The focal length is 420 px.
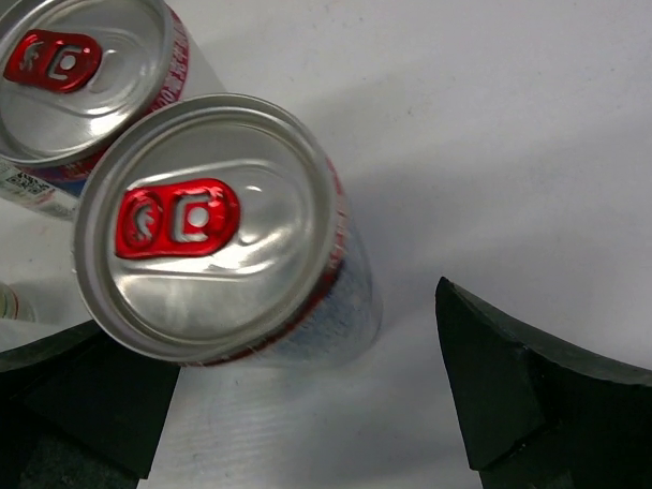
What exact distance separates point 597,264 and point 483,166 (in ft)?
0.220

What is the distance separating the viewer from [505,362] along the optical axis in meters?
0.090

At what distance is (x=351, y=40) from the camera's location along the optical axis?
240 millimetres

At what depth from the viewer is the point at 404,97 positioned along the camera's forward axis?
22.4 cm

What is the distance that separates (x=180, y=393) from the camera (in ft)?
0.667

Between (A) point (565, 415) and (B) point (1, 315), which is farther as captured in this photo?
(B) point (1, 315)

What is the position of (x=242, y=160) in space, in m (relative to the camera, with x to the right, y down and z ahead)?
(-0.016, -0.016, 0.081)

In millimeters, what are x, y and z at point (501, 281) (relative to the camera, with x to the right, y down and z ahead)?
(79, 17, 190)

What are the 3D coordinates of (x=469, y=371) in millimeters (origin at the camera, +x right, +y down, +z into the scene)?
(39, 34, 114)

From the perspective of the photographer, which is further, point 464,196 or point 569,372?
point 464,196

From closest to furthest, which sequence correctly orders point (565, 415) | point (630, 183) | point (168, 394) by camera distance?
point (565, 415) < point (168, 394) < point (630, 183)

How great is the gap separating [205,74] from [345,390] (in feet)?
0.466

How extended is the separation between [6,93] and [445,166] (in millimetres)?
175

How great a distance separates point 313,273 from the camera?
0.074 metres

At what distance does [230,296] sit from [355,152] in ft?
0.523

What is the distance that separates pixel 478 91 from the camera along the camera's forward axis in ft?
0.711

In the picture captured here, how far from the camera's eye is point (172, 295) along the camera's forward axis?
0.077 metres

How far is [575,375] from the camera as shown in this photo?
6.7cm

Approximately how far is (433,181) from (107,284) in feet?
0.541

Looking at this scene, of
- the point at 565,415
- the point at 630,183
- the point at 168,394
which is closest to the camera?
the point at 565,415

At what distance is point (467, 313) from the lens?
0.115 metres

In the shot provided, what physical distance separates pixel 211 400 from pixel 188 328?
0.463 ft

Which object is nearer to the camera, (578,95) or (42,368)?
(42,368)
